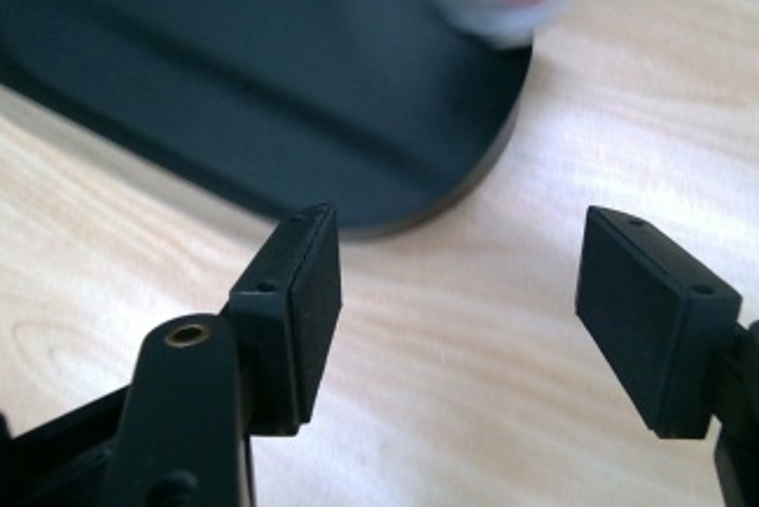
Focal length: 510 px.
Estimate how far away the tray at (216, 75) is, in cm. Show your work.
True size: about 23.7 cm
Edge pixels: (22, 92), (519, 92)
Apparent size = 519 - 22 = 497 px
Depth = focal length * true size / apparent size = 510 * 23.7 / 497 = 24.3 cm
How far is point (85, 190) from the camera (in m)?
0.232
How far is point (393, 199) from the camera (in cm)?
21.5
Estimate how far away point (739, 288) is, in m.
0.195
